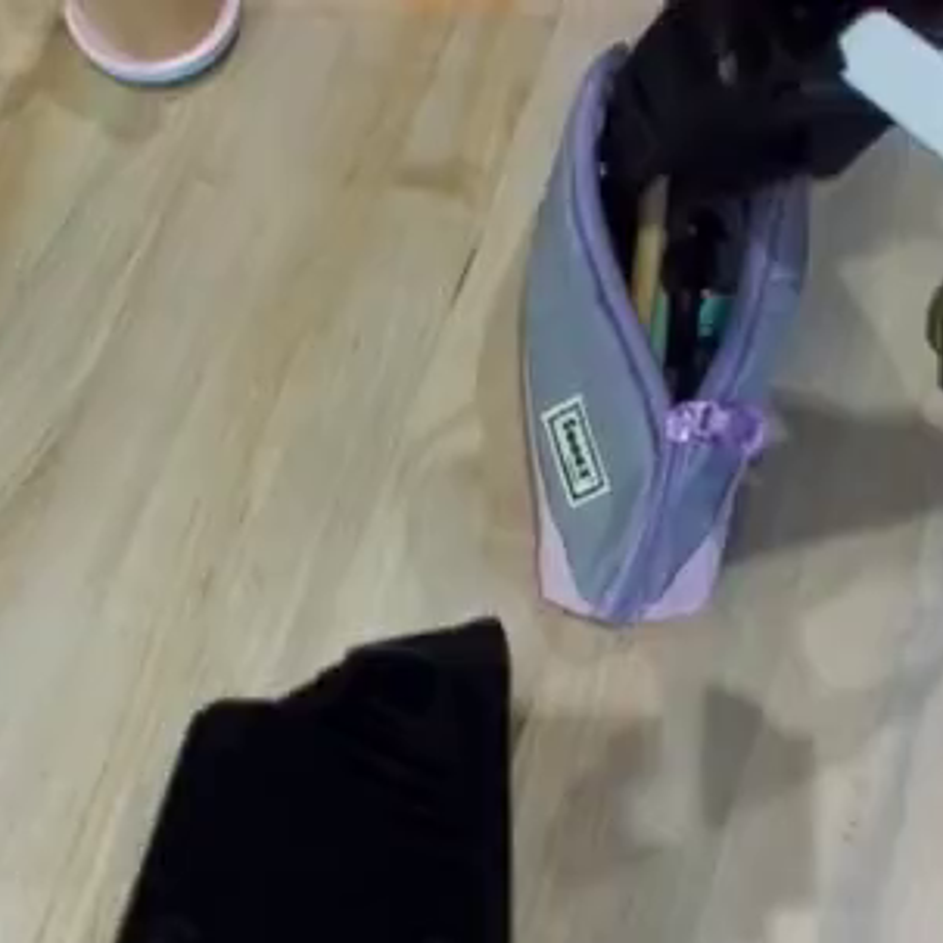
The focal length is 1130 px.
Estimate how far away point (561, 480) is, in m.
0.444
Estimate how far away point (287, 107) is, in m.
0.526
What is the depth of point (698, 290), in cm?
42.5
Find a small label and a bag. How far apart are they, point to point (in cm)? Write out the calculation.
Small label: at (580, 462), depth ≈ 43.4 cm
Bag: at (642, 455), depth ≈ 40.8 cm
Offset across the image ≈ 2.1 cm
Depth offset = 43.4 − 40.8 = 2.6 cm
Straight-line distance = √(offset across the image² + depth offset²) = √(2.1² + 2.6²) = 3.3 cm
